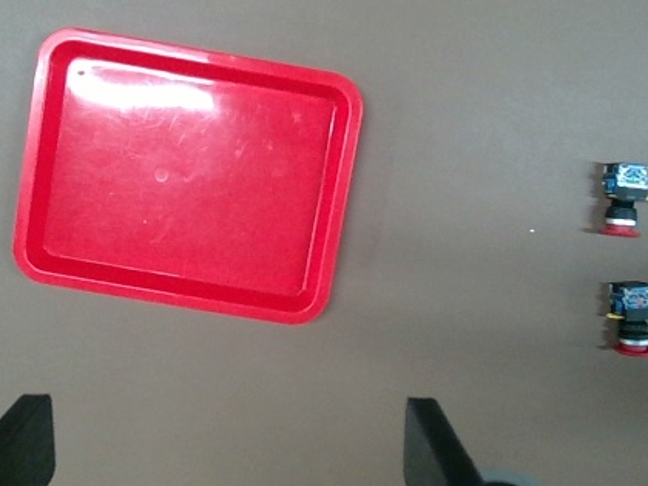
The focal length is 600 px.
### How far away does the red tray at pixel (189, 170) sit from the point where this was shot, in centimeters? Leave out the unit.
64.3

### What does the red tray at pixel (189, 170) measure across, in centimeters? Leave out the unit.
33.1

